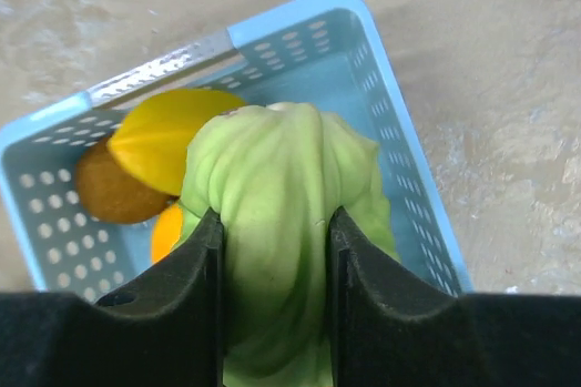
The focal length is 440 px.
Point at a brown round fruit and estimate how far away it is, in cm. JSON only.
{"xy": [108, 189], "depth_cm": 25.9}
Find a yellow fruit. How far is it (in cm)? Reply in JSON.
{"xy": [153, 136], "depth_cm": 21.6}
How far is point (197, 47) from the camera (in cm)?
20.9
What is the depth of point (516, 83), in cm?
26.9
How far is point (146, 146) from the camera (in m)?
0.215
